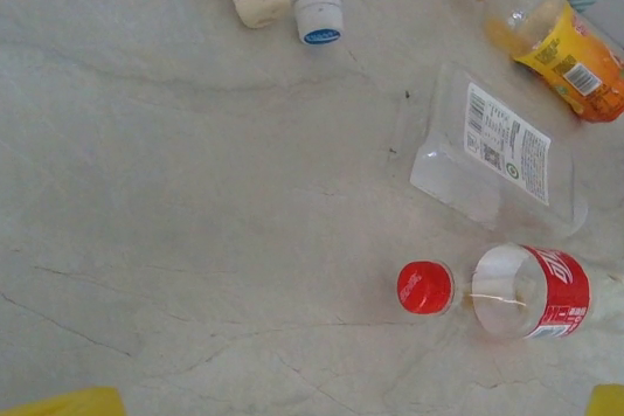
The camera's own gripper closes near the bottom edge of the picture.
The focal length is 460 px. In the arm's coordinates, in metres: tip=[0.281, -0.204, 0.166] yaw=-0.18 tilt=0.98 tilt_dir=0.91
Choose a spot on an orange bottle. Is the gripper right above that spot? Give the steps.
Orange bottle: at (533, 22)
Going straight down, the gripper lands at: (171, 414)
Gap right in the image ~ 0.254 m
Gap up in the image ~ 0.324 m
Image right, in the arm's axes = (cos(yaw), sin(yaw)) = (cos(-0.18), sin(-0.18)) = (0.984, -0.179)
Image up, in the arm's axes = (-sin(yaw), cos(yaw)) = (0.179, 0.984)
Move = gap right * image right + gap up * image up = 0.254 * (0.984, -0.179) + 0.324 * (0.179, 0.984) = (0.308, 0.273) m
New position = tip + move = (0.281, -0.204) + (0.308, 0.273) = (0.589, 0.069) m
Length of the move = sqrt(0.308**2 + 0.273**2) = 0.412 m
Lined up (within 0.02 m)? 0.412 >= 0.02, so no
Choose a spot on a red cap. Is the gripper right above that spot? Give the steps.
Red cap: at (425, 282)
Going straight down, the gripper lands at: (171, 414)
Gap right in the image ~ 0.115 m
Gap up in the image ~ 0.068 m
Image right, in the arm's axes = (cos(yaw), sin(yaw)) = (cos(-0.18), sin(-0.18)) = (0.984, -0.179)
Image up, in the arm's axes = (-sin(yaw), cos(yaw)) = (0.179, 0.984)
Move = gap right * image right + gap up * image up = 0.115 * (0.984, -0.179) + 0.068 * (0.179, 0.984) = (0.125, 0.046) m
New position = tip + move = (0.281, -0.204) + (0.125, 0.046) = (0.406, -0.158) m
Length of the move = sqrt(0.125**2 + 0.046**2) = 0.133 m
Lined up (within 0.02 m)? 0.133 >= 0.02, so no
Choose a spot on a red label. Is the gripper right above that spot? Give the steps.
Red label: at (569, 293)
Going straight down, the gripper lands at: (171, 414)
Gap right in the image ~ 0.214 m
Gap up in the image ~ 0.068 m
Image right, in the arm's axes = (cos(yaw), sin(yaw)) = (cos(-0.18), sin(-0.18)) = (0.984, -0.179)
Image up, in the arm's axes = (-sin(yaw), cos(yaw)) = (0.179, 0.984)
Move = gap right * image right + gap up * image up = 0.214 * (0.984, -0.179) + 0.068 * (0.179, 0.984) = (0.223, 0.029) m
New position = tip + move = (0.281, -0.204) + (0.223, 0.029) = (0.504, -0.175) m
Length of the move = sqrt(0.223**2 + 0.029**2) = 0.225 m
Lined up (within 0.02 m)? 0.225 >= 0.02, so no
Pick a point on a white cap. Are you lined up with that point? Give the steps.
White cap: at (319, 20)
Going straight down, the gripper lands at: (171, 414)
Gap right in the image ~ 0.053 m
Gap up in the image ~ 0.233 m
Image right, in the arm's axes = (cos(yaw), sin(yaw)) = (cos(-0.18), sin(-0.18)) = (0.984, -0.179)
Image up, in the arm's axes = (-sin(yaw), cos(yaw)) = (0.179, 0.984)
Move = gap right * image right + gap up * image up = 0.053 * (0.984, -0.179) + 0.233 * (0.179, 0.984) = (0.094, 0.220) m
New position = tip + move = (0.281, -0.204) + (0.094, 0.220) = (0.375, 0.016) m
Length of the move = sqrt(0.094**2 + 0.220**2) = 0.239 m
Lined up (within 0.02 m)? 0.239 >= 0.02, so no
